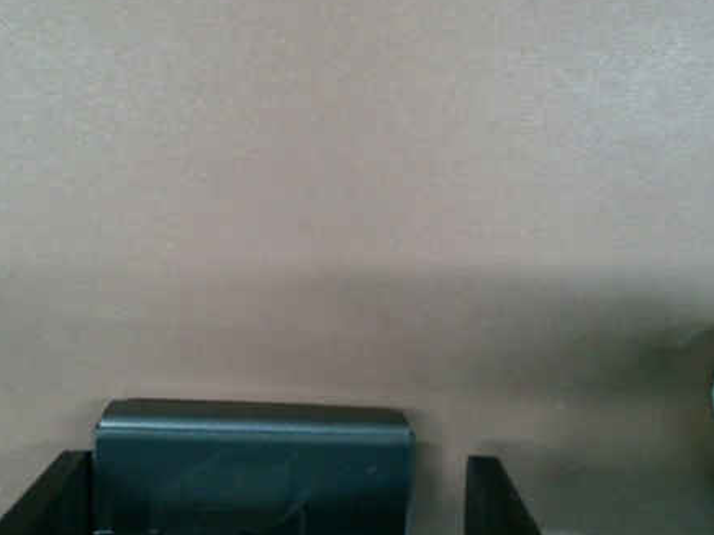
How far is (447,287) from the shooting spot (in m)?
0.158

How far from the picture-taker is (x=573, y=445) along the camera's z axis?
0.548 feet

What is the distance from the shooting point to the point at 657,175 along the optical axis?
0.530 ft

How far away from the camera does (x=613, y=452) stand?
169 millimetres

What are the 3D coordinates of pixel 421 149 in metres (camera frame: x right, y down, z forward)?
(0.016, -0.029, 0.154)

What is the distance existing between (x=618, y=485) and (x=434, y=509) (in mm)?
49

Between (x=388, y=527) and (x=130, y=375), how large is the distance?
0.232 feet

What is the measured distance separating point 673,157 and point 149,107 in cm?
13.0

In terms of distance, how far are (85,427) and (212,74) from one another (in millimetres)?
90

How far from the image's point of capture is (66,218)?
0.477 ft

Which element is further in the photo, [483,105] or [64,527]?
[483,105]

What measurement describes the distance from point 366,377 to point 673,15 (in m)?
0.118

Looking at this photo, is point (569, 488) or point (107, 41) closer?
point (107, 41)

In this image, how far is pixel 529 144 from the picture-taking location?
0.157 meters

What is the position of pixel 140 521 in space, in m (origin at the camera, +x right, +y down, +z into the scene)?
(-0.049, 0.057, 0.141)

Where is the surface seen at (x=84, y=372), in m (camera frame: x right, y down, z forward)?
(-0.065, 0.025, 0.150)

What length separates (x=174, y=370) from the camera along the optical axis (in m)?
0.152

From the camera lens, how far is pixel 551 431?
16.6cm

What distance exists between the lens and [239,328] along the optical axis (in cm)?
15.3

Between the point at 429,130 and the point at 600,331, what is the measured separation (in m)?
0.067

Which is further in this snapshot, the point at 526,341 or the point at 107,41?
the point at 526,341
